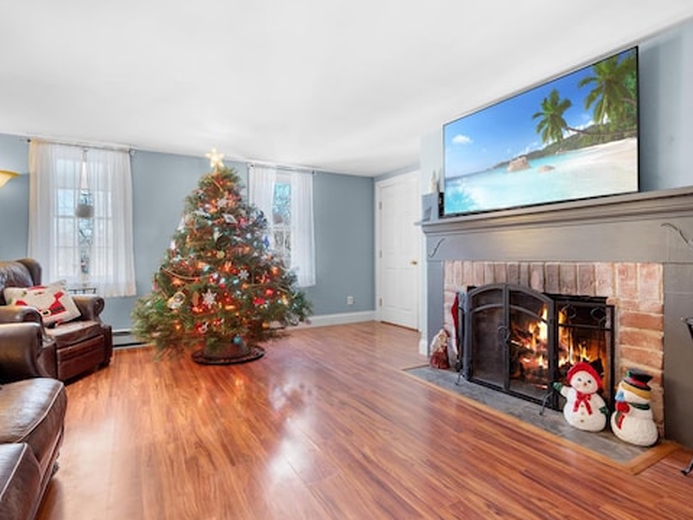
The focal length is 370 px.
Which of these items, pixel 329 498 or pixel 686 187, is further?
pixel 686 187

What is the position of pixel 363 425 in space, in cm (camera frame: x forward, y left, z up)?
(218, -9, -96)

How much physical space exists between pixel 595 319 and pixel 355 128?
2.49 metres

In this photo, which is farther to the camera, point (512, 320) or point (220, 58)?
point (512, 320)

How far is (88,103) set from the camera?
9.24 feet

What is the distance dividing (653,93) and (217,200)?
3.26m

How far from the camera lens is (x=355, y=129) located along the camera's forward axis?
3611mm

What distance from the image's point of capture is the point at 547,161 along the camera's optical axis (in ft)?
8.22

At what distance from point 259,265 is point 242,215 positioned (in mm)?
526

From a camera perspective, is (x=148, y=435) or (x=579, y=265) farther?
(x=579, y=265)

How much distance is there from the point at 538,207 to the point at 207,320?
2769 mm

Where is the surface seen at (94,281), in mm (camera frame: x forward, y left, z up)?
(3786, 2711, -231)

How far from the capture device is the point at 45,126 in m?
3.28

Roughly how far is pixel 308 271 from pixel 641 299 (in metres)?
3.67

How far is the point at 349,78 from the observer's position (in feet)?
8.49

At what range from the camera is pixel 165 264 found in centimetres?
342

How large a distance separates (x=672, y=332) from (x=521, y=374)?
3.17 feet

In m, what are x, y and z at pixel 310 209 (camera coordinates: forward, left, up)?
(5.10, 0.53, 0.71)

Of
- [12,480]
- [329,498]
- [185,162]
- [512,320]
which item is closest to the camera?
[12,480]

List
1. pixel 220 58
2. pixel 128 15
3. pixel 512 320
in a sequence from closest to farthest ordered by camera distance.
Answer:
pixel 128 15 → pixel 220 58 → pixel 512 320

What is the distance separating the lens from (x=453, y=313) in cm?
321

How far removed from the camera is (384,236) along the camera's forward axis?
5.62 meters

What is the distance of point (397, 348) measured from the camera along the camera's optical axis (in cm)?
399
